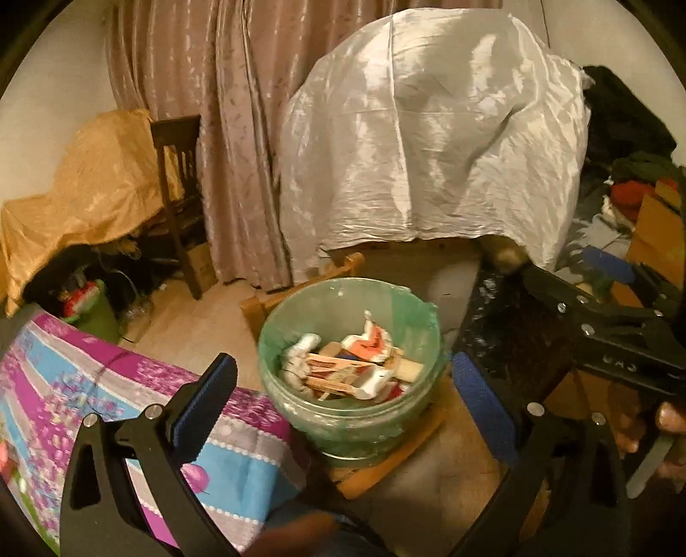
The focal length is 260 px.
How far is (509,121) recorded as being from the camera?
48.6 centimetres

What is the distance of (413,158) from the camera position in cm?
50.6

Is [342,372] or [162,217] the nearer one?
[342,372]

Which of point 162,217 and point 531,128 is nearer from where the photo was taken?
point 531,128

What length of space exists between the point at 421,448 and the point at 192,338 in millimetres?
1060

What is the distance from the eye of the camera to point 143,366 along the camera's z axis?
1.038 feet

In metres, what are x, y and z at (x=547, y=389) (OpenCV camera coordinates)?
(0.540, 0.281, 0.509)

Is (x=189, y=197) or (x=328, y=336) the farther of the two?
(x=189, y=197)

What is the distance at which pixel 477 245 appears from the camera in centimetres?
70.8

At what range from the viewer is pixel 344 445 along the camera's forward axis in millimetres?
298

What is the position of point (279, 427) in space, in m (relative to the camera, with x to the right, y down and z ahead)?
(-0.084, 0.183, 0.292)

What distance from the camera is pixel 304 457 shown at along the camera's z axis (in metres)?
0.319

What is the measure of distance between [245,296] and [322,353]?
102.2cm

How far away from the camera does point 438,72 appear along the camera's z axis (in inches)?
17.25

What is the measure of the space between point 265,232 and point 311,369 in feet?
3.222

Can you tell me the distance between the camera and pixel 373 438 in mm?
273

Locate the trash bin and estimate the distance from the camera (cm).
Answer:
(350, 364), 35.1 cm

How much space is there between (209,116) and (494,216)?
1.263 metres
